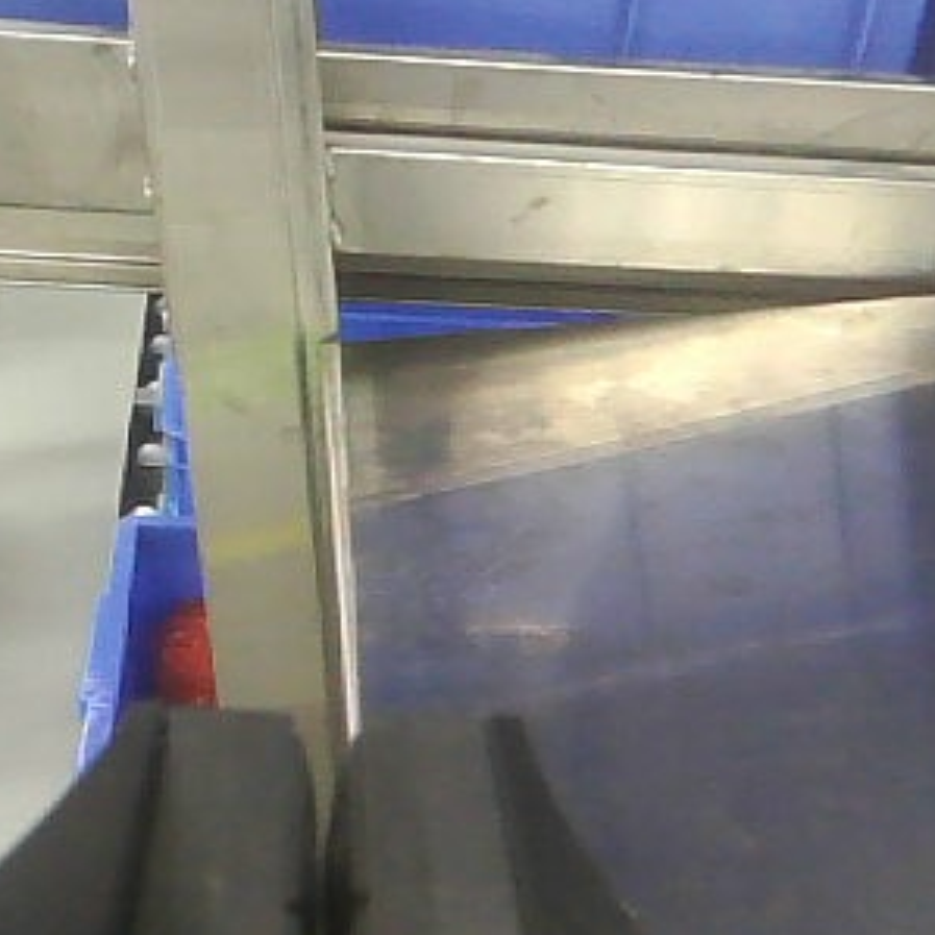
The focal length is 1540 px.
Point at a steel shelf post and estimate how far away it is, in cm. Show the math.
Position in the image: (242, 245)
Opposite edges: (169, 306), (337, 289)
Span in pixels = √((337 - 169)² + (306 - 289)²) = 169 px
Physical span ≈ 6.4 cm
Depth = focal length × physical span / span in pixels = 1540 × 6.4 / 169 = 58.3 cm
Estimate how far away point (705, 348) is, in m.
0.589
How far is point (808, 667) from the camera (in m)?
0.372
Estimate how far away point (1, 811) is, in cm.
157.7
